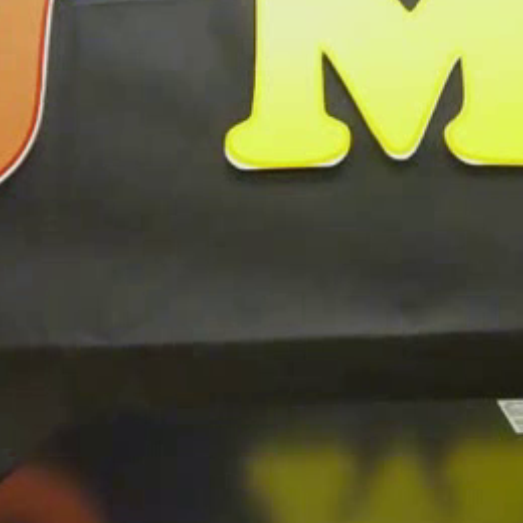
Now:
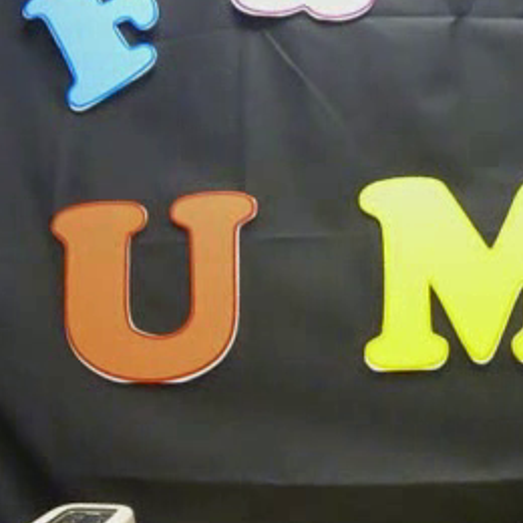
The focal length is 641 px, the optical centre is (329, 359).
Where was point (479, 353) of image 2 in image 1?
[396, 144]
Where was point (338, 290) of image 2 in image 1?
[190, 62]
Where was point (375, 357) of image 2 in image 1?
[241, 149]
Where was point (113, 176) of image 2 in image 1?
out of view
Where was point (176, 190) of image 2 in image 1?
out of view
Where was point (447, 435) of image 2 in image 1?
[352, 268]
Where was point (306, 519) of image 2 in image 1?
[140, 405]
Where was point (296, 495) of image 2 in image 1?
[123, 368]
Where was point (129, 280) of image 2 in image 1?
out of view
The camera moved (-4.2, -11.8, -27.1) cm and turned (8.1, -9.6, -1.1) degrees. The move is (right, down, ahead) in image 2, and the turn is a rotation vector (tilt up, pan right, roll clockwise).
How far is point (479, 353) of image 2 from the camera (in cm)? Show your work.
Same point in image 1: (396, 144)
Lens distortion: too large to triangulate
Estimated depth ≈ 78.8 cm
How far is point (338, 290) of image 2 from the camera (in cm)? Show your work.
Same point in image 1: (190, 62)
Lens distortion: too large to triangulate
Estimated depth ≈ 80.9 cm
